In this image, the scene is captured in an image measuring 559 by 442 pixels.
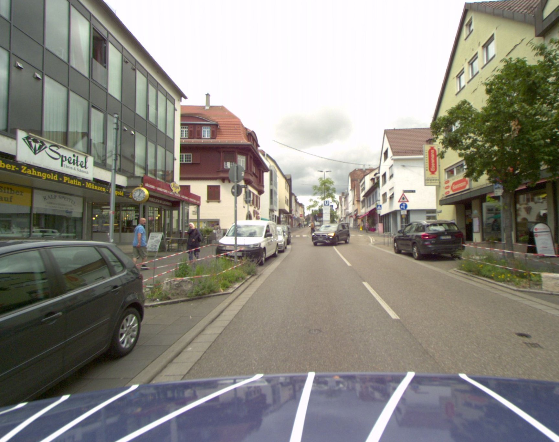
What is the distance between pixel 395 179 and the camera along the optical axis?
31.9 meters

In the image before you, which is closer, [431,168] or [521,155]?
[521,155]

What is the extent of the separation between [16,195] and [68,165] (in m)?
1.77

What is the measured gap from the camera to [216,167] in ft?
99.2

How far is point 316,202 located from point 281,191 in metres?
26.7

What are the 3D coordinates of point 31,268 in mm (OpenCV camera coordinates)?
(-2114, 412, 2827)

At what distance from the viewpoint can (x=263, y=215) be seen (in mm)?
45338

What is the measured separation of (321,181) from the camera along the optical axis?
116 feet

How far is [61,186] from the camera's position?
10.9m

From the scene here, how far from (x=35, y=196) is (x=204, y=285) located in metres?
8.73

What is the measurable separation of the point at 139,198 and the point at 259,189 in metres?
23.3

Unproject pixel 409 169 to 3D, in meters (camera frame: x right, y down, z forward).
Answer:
(14.78, -5.72, 31.56)

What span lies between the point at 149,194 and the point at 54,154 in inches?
261

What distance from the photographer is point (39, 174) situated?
10062 millimetres

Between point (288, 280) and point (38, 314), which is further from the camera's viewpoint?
point (288, 280)

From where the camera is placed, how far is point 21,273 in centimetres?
275

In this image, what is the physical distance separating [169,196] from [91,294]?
1583cm

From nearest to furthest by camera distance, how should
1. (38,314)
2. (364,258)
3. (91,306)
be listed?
(38,314), (91,306), (364,258)

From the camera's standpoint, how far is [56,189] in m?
11.2

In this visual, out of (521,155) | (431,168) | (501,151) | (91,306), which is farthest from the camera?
(431,168)

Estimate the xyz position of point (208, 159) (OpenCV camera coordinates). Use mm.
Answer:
(-6711, -6054, 30326)

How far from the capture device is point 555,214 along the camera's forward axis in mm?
9997

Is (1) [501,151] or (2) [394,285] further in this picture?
(2) [394,285]
